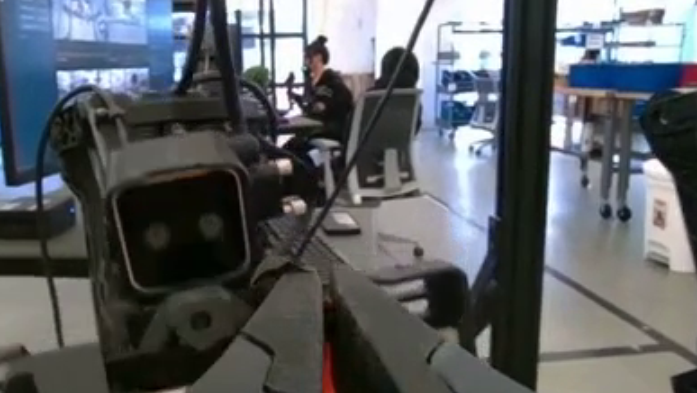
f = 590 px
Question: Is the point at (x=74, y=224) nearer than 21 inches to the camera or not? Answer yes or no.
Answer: No

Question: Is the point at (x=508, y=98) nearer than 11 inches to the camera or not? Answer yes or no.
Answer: No

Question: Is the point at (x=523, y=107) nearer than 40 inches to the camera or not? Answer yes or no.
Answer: Yes

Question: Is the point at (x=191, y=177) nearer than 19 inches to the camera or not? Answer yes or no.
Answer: Yes

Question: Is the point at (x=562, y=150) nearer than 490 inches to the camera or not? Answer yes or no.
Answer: Yes

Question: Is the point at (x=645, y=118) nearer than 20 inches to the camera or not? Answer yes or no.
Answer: No

